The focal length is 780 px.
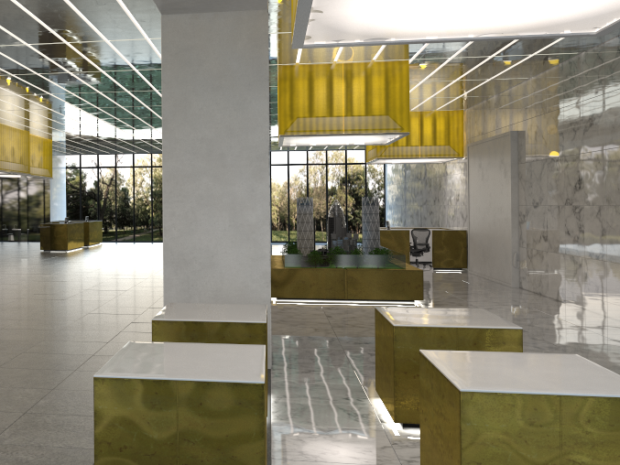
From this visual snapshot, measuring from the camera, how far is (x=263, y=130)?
38.7 feet

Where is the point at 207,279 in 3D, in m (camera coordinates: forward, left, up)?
(11.84, 1.54, -0.72)

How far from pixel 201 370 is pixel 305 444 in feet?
8.26

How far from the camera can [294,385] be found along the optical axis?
1089cm

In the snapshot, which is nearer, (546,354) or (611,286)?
(546,354)

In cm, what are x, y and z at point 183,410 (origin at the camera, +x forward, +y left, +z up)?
(582, 94, -133)

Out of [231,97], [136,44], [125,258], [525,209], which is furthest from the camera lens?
[125,258]

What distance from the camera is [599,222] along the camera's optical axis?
755 inches

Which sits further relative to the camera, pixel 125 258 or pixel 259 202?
pixel 125 258

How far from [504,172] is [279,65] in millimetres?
8954

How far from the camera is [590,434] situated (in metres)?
5.95

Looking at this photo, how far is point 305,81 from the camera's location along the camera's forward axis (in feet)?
64.5

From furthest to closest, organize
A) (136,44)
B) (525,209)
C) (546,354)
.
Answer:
(525,209) → (136,44) → (546,354)

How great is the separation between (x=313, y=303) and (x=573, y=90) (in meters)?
7.93

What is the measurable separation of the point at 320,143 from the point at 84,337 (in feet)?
34.0

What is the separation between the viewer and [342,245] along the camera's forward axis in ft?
73.4

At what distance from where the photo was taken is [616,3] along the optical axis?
7415 mm

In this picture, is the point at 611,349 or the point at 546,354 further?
the point at 611,349

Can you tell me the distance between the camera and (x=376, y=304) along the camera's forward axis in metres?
20.1

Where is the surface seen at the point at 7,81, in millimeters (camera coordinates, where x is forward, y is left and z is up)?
(20046, 8105, 4141)

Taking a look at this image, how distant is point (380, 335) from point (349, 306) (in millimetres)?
9743

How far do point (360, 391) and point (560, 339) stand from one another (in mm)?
6143

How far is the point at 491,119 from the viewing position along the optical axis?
90.1 feet
